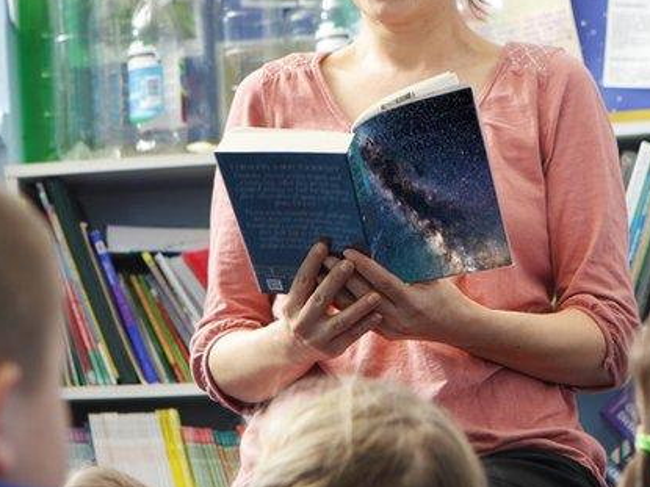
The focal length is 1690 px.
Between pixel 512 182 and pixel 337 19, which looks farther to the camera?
pixel 337 19

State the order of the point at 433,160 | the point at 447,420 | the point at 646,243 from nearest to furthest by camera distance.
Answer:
the point at 447,420
the point at 433,160
the point at 646,243

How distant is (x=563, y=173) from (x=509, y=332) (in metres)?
0.23

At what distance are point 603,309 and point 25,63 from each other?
4.77 ft

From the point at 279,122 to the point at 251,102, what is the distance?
49mm

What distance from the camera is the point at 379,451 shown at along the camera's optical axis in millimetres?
1234

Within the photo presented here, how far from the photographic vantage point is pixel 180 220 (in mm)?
2913

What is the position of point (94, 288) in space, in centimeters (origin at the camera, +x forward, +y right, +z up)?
(273, -37, -7)

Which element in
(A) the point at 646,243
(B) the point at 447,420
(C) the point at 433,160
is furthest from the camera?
(A) the point at 646,243

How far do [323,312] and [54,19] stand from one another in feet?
4.52

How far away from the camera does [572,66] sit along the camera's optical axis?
189 cm

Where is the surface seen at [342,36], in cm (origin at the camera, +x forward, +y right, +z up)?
(268, 3, 33)

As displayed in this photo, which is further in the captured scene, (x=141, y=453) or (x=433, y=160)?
(x=141, y=453)

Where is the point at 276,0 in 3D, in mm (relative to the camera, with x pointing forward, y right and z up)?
(2840, -82, 408)

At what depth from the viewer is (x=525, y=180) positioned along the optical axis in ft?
6.06

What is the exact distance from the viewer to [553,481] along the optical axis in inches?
65.8

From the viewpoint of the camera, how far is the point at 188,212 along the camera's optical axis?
9.56ft

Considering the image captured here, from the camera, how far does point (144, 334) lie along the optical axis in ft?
8.92

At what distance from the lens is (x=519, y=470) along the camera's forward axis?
1658 millimetres

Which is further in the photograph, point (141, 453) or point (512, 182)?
point (141, 453)

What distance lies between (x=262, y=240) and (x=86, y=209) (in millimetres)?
1353

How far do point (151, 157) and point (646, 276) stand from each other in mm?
794

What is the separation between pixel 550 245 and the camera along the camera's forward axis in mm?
1855
